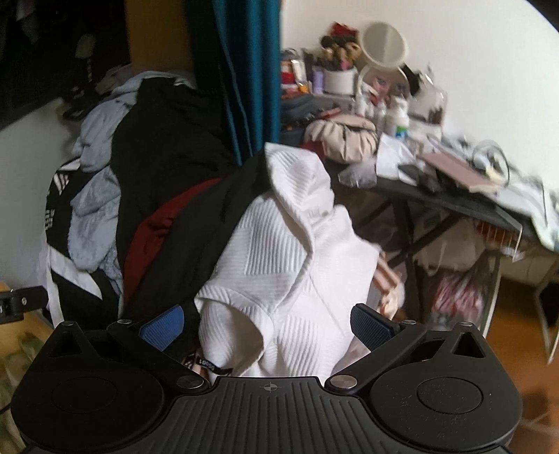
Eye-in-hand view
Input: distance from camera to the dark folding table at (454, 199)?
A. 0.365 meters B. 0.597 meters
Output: B
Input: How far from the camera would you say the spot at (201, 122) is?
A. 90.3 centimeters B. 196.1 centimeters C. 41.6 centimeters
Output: C
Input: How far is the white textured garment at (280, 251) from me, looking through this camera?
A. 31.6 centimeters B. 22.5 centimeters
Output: A
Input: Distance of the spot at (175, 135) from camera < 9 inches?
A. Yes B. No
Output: B
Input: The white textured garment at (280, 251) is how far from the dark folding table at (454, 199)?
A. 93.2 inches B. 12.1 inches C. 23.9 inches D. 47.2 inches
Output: C
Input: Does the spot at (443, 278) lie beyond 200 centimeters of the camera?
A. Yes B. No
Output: B
